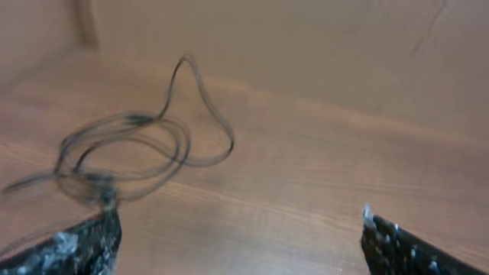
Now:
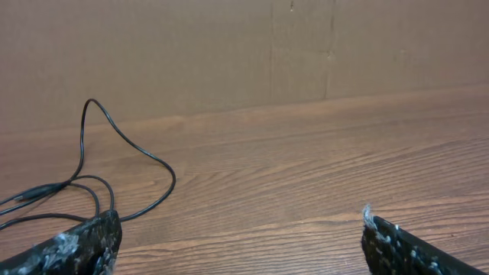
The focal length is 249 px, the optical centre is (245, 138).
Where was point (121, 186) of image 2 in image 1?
[193, 137]
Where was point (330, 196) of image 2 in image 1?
[342, 205]
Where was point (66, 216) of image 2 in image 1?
[156, 147]
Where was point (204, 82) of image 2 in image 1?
[276, 65]
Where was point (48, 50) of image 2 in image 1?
[161, 0]
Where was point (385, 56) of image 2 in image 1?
[452, 95]
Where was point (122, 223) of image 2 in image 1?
[192, 167]
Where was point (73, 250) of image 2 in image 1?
on the gripper
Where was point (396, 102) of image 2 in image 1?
[439, 141]
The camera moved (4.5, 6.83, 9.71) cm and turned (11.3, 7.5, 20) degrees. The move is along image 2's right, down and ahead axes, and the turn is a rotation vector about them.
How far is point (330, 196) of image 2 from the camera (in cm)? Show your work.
In image 1: (342, 205)
Lens distortion: small
Corrected for the turn = (342, 205) rotated by (-11.3, -7.5, -20) degrees = (337, 222)
Shift in y = 222 - 196 = 26 px
Pixels from centre = 222 - 138 = 84 px
Depth = (focal length · move down - pixels from centre · move ahead) / shift = (249 · 6.83 - 84 · 9.71) / 26 = (1700.67 - 815.64) / 26 = 885.03 / 26 = 34.0 cm
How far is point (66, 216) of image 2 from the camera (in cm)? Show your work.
In image 1: (156, 147)
Lens distortion: small
Corrected for the turn = (156, 147) rotated by (-11.3, -7.5, -20) degrees = (132, 238)
Shift in x = 132 - 66 = 66 px
Pixels from centre = 132 - 245 = -113 px
Depth = (focal length · move right - pixels from centre · move ahead) / shift = (249 · 4.5 - (-113) · 9.71) / 66 = (1120.5 - (-1097.23)) / 66 = 2217.73 / 66 = 33.6 cm
